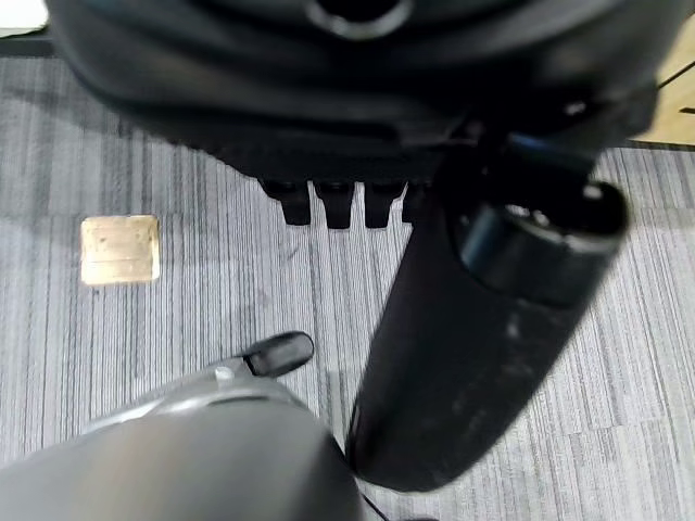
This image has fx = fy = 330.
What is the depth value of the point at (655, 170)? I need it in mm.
It's 857 millimeters away.

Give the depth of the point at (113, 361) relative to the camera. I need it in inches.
Estimated at 21.5 inches.

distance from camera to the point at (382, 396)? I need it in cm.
The camera is 6.7 centimeters from the point at (382, 396).

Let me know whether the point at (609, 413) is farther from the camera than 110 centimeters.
No

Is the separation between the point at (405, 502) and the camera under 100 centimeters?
Yes

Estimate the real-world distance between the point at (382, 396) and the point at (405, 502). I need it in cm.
Looks like 65.7 centimeters.

